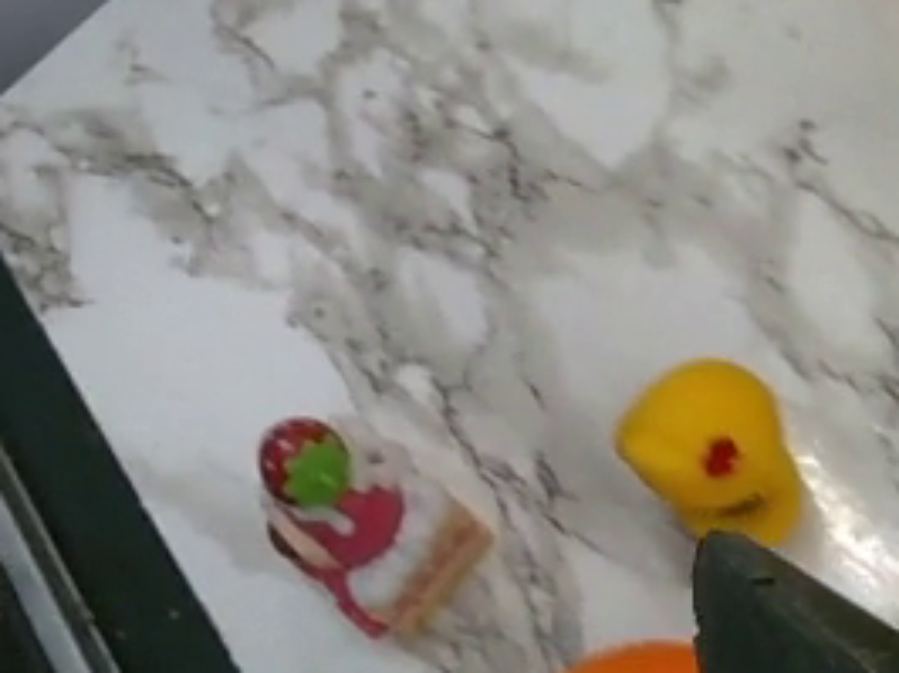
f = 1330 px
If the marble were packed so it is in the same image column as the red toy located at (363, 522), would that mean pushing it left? yes
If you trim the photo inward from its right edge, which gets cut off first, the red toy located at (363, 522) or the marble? the marble
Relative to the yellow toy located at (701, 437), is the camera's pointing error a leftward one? yes
